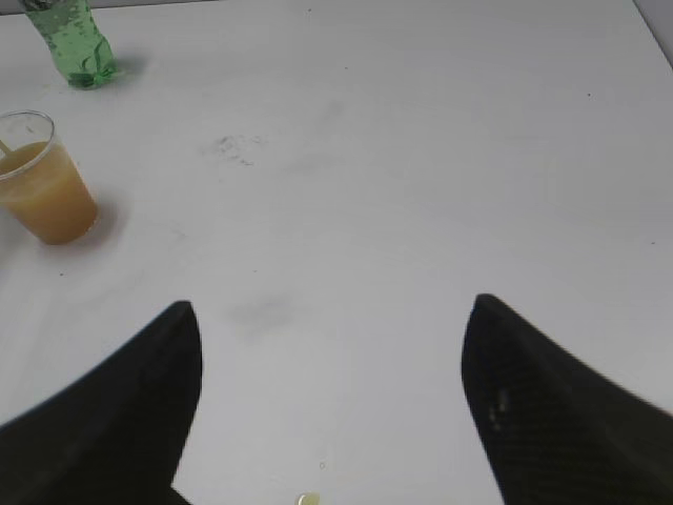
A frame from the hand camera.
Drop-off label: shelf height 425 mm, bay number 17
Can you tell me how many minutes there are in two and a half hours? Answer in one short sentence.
There are 150 minutes in two and a half hours.
How far from the camera would you say the spot at (242,369) is? A rough figure will do.
35 centimeters
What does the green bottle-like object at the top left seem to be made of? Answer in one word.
Plastic
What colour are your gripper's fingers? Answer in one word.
Black
how far away is the cup at pixel (42,179) from the camera in this shot
A rough figure will do.
38 centimeters
Is the spot at (346,144) more than 82 centimeters from where the picture was taken?
no
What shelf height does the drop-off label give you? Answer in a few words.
425 mm
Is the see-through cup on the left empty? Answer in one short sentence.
No, there is some drink in it.
Which one is closer to the lens, the spot at (127,460) or the spot at (314,120), in this image?
the spot at (127,460)
